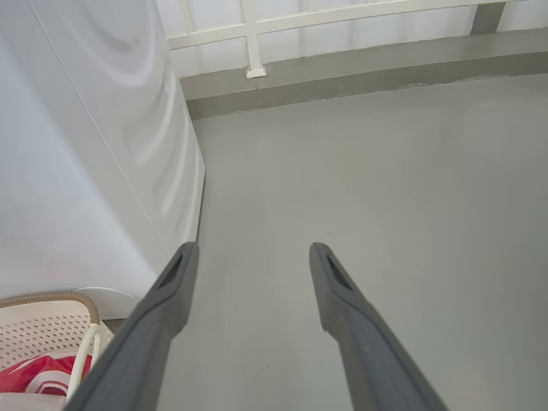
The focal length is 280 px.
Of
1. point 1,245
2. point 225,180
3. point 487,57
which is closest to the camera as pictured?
point 1,245

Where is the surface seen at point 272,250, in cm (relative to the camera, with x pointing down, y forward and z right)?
(8.8, 54.9, -0.4)

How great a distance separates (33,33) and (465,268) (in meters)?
0.63

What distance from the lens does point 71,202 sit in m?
0.26

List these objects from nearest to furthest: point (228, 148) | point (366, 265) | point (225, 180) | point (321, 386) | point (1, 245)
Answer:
1. point (1, 245)
2. point (321, 386)
3. point (366, 265)
4. point (225, 180)
5. point (228, 148)

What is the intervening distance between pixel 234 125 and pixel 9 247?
70.5 cm

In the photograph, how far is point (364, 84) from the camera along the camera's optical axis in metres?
0.96

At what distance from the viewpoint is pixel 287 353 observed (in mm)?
417

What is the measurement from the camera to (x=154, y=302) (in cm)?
7.0

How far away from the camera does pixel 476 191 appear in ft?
1.99

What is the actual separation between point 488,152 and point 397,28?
663 millimetres

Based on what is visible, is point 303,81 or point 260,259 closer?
point 260,259

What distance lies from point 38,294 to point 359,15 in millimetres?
1126

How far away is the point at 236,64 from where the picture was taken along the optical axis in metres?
1.05

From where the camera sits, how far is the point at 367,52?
1.05 meters

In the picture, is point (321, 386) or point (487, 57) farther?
point (487, 57)

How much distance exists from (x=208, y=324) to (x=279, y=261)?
168mm

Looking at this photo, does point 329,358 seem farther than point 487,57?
No

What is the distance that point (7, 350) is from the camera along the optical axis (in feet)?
1.31

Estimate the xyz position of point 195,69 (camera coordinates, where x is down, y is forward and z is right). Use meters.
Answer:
(-0.519, 1.038, -0.300)

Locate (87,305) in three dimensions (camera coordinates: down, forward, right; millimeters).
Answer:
(134, 344, -248)

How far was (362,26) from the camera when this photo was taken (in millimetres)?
1051

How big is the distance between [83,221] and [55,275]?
0.14 m
